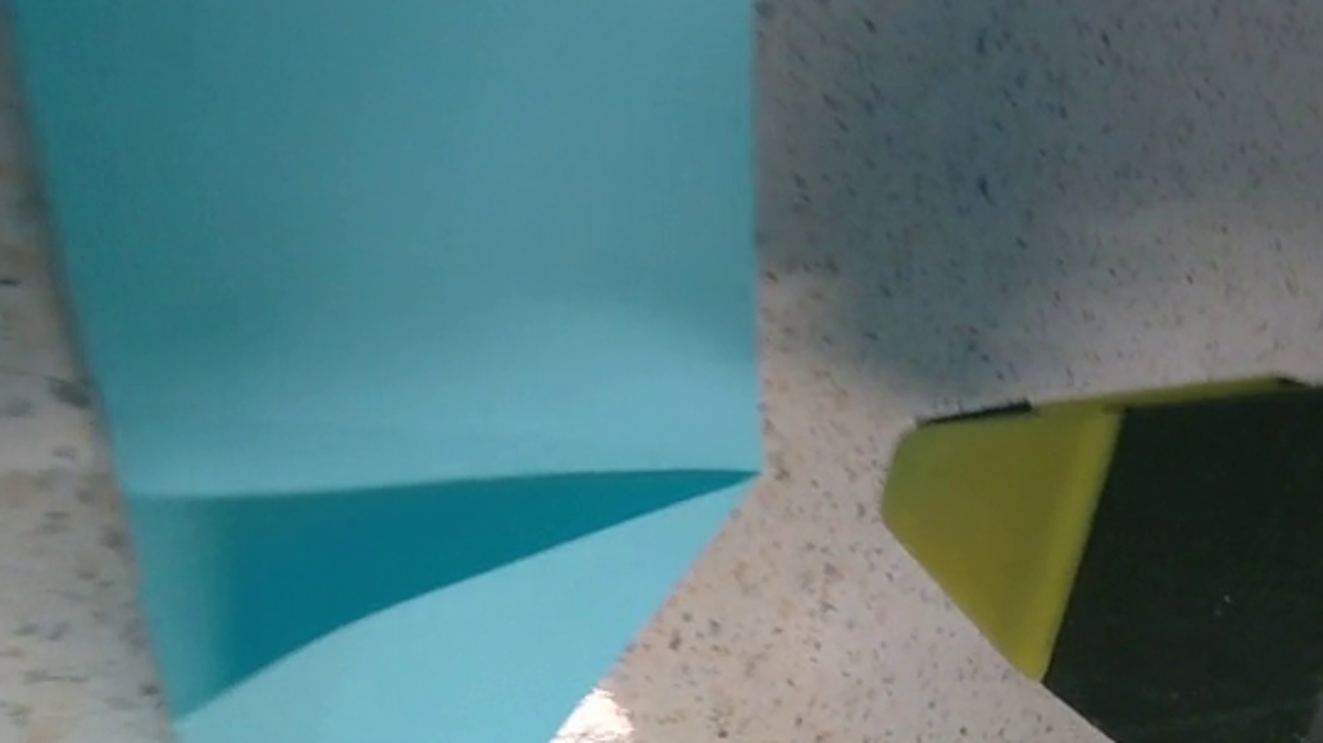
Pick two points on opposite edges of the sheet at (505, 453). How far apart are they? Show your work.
True size ≈ 11.6 cm
Endpoints: (115, 457), (761, 451)
Size in pixels = √((761 − 115)² + (457 − 451)²) = 646 px
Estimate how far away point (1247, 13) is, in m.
0.284
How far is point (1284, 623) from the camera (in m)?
0.110
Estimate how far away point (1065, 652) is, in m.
0.119
